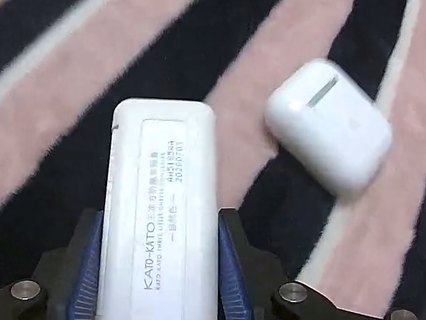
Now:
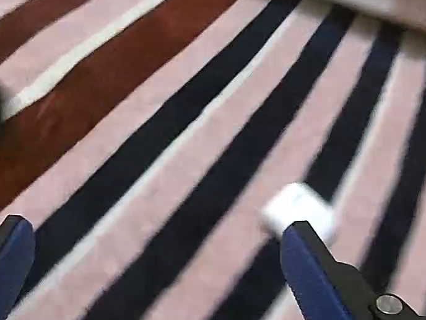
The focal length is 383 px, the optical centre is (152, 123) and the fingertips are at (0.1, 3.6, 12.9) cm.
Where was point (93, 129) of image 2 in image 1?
out of view
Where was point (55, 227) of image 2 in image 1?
out of view
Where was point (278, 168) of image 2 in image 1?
[291, 35]
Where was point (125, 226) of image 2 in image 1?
[7, 121]
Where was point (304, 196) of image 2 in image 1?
[339, 82]
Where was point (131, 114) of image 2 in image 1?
out of view
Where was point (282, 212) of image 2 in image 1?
[303, 103]
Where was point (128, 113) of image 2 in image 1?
out of view
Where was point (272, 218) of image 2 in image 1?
[287, 111]
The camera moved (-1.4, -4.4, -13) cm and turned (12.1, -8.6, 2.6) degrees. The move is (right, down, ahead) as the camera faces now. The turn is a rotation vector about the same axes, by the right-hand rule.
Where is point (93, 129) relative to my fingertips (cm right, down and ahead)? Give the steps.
Same point in image 1: out of view, so can't triangulate
Depth by eye ≈ 32.7 cm
Right of the camera = (x − centre x) × depth ÷ focal length = (93 − 152) × 32.7 ÷ 383 = -5.0 cm
Down from the camera = (y − centre y) × depth ÷ focal length = (129 − 123) × 32.7 ÷ 383 = 0.5 cm
Offset = (right, down, depth) − fingertips = (-5.0, 0.5, 32.7) − (0.1, 3.6, 12.9) = (-5.1, -3.1, 19.8) cm
If I closed now, would that point be between the fingertips? no
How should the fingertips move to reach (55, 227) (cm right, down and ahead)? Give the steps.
Same point in image 1: out of view, so can't triangulate
Depth by eye ≈ 27.1 cm
Right of the camera ≈ -7.2 cm
Down from the camera ≈ 7.7 cm
Offset = (right, down, depth) − fingertips = (-7.2, 7.7, 27.1) − (0.1, 3.6, 12.9) = (-7.3, 4.1, 14.2) cm
If I closed now, would that point be between the fingertips? no
